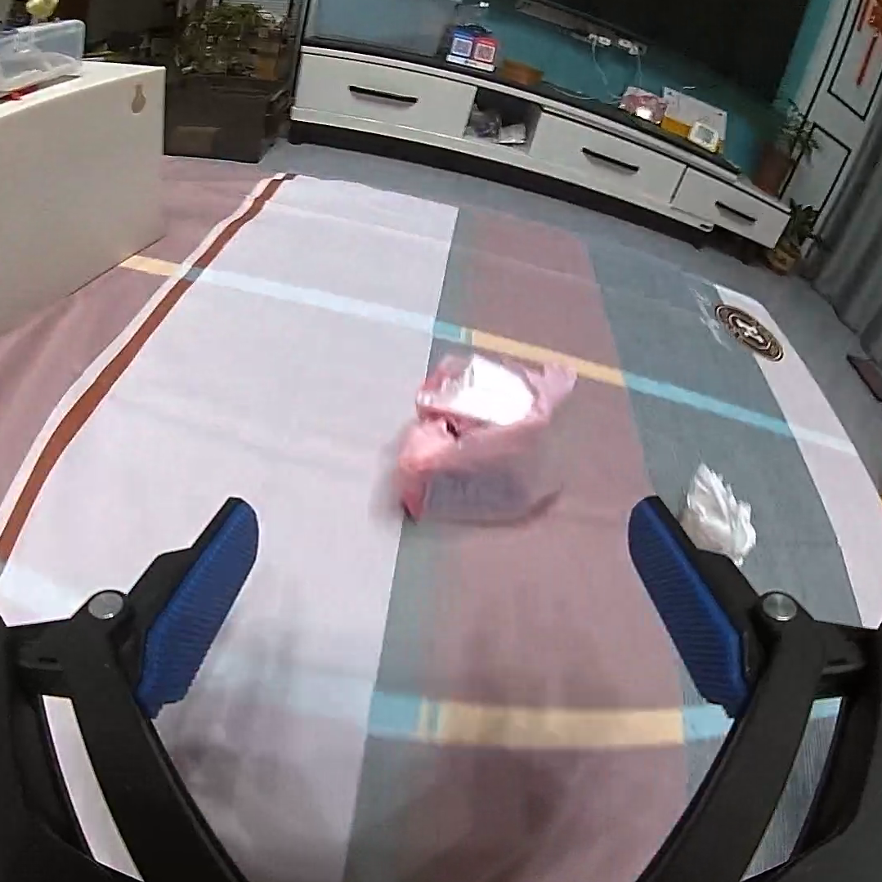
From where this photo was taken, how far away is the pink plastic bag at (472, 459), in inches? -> Seen from the camera, the pink plastic bag at (472, 459) lies at a depth of 6.9 in.
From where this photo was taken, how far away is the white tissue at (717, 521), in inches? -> Seen from the camera, the white tissue at (717, 521) lies at a depth of 7.3 in.
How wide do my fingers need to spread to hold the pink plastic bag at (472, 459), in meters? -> The real-world width of the pink plastic bag at (472, 459) is close to 0.054 m.
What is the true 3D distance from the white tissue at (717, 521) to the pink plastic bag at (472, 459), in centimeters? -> From the white tissue at (717, 521) to the pink plastic bag at (472, 459) it is 11.3 cm.
